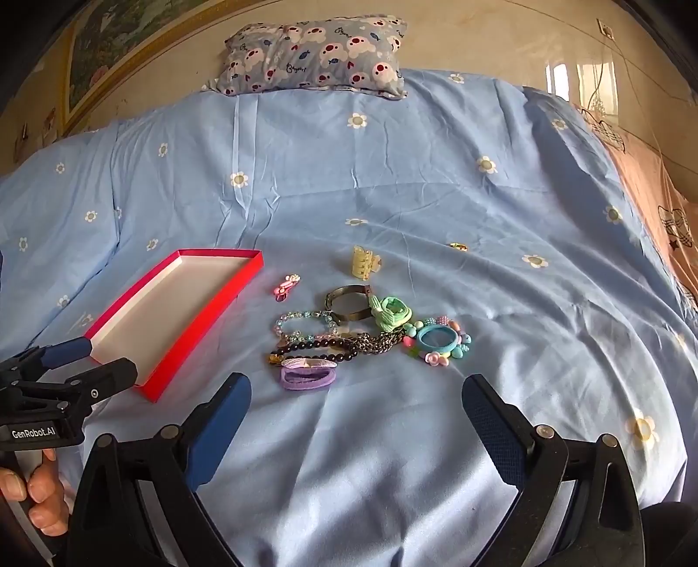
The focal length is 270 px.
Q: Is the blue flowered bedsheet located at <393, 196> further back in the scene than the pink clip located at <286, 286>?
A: Yep.
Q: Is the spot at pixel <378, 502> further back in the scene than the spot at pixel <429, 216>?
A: Nope.
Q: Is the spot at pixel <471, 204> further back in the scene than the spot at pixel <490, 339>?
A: Yep.
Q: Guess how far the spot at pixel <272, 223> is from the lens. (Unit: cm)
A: 56.4 cm.
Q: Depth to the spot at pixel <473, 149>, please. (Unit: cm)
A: 50.7 cm.
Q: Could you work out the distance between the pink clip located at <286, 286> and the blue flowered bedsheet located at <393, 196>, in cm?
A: 32.5 cm.
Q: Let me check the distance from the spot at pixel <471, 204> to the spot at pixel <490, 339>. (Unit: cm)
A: 37.2 cm.
